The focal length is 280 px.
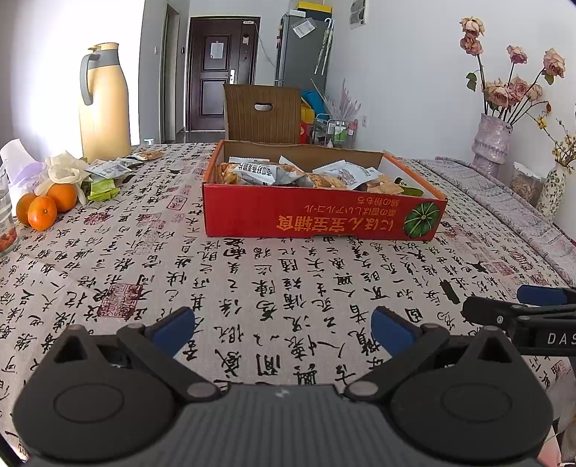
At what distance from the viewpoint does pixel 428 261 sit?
334mm

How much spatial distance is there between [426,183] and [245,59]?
4.742 m

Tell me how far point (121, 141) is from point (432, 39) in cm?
151.4

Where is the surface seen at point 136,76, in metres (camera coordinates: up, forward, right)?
(1.555, 2.095, -1.469)

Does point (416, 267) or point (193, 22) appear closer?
point (416, 267)

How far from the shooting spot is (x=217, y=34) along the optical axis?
3692 mm

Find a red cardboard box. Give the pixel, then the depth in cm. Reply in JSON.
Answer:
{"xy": [323, 217], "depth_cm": 33.4}

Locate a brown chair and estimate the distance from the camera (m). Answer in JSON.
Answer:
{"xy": [264, 113], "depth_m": 1.238}

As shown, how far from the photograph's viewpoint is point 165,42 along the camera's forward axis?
9.159 feet

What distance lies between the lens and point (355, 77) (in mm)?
2098

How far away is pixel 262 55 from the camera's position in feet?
13.164

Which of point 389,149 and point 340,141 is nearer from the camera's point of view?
point 389,149

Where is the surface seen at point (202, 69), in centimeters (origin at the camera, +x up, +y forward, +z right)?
(281.8, 398.6, -144.3)

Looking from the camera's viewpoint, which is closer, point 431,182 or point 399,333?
point 399,333

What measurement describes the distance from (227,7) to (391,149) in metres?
4.056

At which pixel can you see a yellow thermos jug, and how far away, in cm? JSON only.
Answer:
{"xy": [104, 102], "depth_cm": 49.9}

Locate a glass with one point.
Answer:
[0, 221]

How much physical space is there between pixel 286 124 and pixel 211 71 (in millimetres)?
3780

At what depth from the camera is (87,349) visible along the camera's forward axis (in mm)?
63

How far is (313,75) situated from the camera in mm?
2824

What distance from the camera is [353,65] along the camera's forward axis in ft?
6.898
